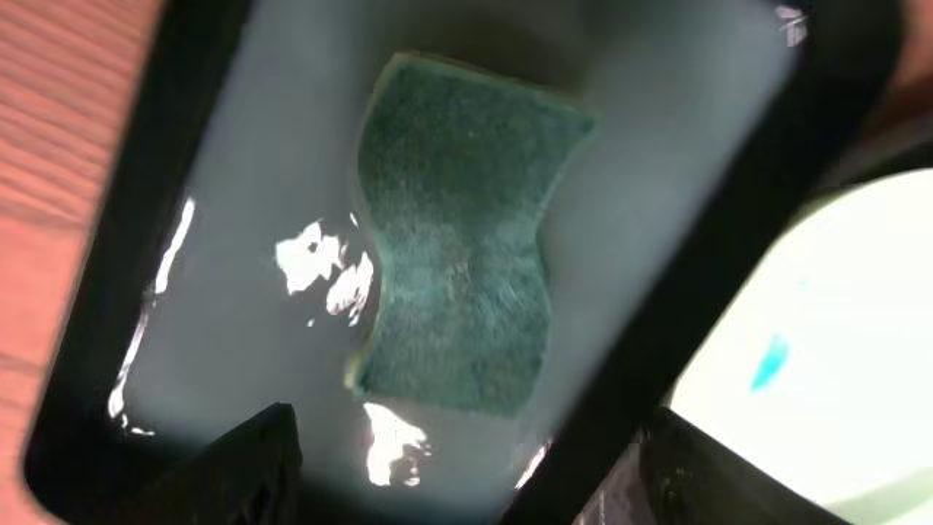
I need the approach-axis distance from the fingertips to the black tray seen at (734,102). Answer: Roughly 11 cm.
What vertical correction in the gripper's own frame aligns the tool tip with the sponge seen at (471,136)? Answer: 4 cm up.
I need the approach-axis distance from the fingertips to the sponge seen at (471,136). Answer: Roughly 8 cm.
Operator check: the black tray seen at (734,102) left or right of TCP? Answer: Right.
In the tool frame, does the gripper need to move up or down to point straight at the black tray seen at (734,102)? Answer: Up.
